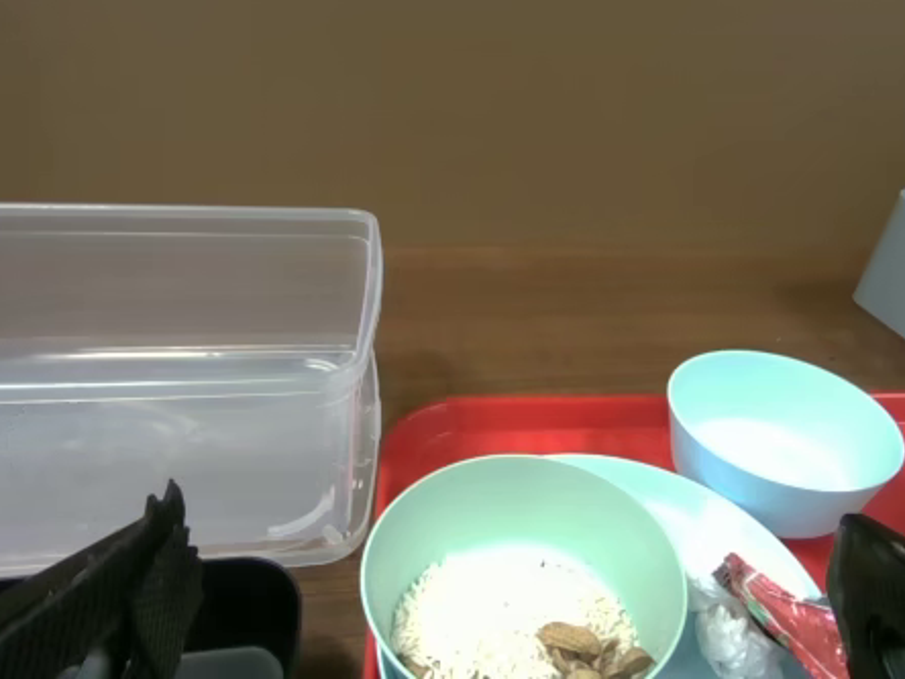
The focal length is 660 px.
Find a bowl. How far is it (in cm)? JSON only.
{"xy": [785, 437], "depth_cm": 39.6}
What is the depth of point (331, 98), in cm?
54.1
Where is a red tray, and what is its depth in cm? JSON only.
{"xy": [608, 425], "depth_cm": 39.7}
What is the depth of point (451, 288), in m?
0.543
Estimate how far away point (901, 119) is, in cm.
64.1
